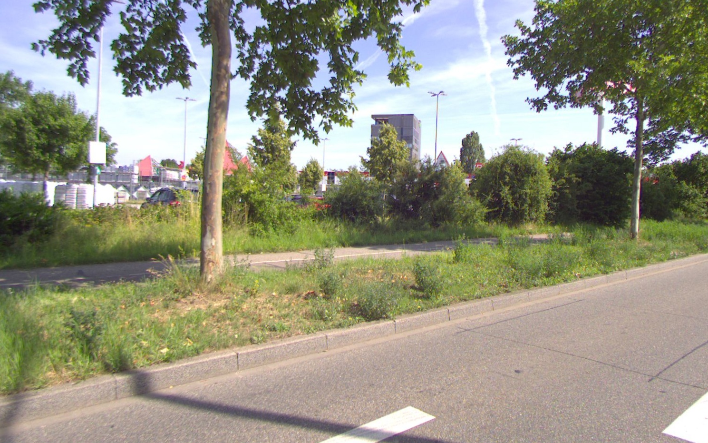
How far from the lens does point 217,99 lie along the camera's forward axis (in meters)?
5.85

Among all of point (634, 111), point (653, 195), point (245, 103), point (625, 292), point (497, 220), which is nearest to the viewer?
point (625, 292)

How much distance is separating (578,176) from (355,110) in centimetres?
2308

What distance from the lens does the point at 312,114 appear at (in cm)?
867

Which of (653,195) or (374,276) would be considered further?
(653,195)

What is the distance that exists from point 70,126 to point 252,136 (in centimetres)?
1218

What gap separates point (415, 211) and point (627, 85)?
9478mm

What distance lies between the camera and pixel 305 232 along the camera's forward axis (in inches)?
613

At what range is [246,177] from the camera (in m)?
15.8

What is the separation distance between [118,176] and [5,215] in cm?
6020

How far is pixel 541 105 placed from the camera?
53.5 ft

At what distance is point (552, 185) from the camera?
2596 cm

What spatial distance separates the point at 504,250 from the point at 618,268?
8.27ft

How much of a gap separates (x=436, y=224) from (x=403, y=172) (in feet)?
9.44

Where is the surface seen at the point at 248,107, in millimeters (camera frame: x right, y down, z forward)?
(-2128, -2229, 9524)

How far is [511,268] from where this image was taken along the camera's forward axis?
9.02m

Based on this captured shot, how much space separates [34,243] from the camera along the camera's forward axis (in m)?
10.4

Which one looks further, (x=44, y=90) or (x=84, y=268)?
(x=44, y=90)

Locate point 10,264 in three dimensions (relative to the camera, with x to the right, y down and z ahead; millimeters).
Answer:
(-6945, 839, 9699)

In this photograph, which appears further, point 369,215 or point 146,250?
point 369,215

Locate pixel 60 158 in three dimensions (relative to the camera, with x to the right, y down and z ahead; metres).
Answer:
(-18.37, -3.83, 29.80)

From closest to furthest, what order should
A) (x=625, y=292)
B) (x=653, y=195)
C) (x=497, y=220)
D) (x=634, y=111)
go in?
(x=625, y=292) → (x=634, y=111) → (x=497, y=220) → (x=653, y=195)

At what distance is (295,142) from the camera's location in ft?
76.3
